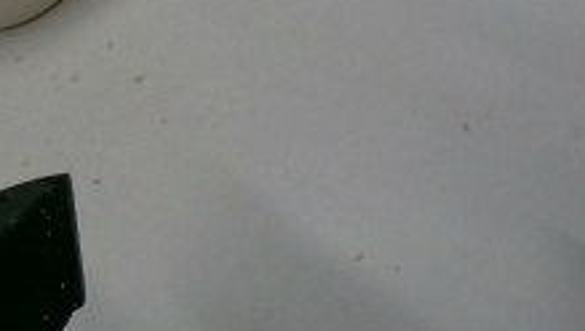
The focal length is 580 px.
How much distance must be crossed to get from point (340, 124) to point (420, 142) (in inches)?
0.76

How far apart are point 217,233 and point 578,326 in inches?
2.87

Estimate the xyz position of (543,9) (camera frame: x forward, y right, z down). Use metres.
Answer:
(0.142, 0.063, -0.039)

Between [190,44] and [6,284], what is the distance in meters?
0.102

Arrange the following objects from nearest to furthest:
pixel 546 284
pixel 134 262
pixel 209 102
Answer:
pixel 546 284 < pixel 134 262 < pixel 209 102

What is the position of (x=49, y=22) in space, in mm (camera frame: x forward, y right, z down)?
(180, -75, -44)

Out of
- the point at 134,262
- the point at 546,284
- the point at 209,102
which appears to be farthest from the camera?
the point at 209,102

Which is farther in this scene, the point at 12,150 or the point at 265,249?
the point at 12,150

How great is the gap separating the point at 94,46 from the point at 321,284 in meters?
0.102

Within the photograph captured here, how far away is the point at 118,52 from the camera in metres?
0.167

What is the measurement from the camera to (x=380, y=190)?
0.125 m

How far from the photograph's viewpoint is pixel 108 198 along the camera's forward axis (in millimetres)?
139

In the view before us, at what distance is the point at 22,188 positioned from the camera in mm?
83

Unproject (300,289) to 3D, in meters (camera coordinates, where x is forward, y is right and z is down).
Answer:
(0.116, 0.002, 0.025)

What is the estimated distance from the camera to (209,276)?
0.122 metres

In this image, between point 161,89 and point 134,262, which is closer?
point 134,262

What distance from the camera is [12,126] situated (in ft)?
0.522

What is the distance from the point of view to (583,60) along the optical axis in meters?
0.131

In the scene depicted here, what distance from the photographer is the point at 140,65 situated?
0.162 metres

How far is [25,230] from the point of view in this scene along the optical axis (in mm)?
76

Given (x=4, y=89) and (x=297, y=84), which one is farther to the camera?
(x=4, y=89)

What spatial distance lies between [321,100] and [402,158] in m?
0.026
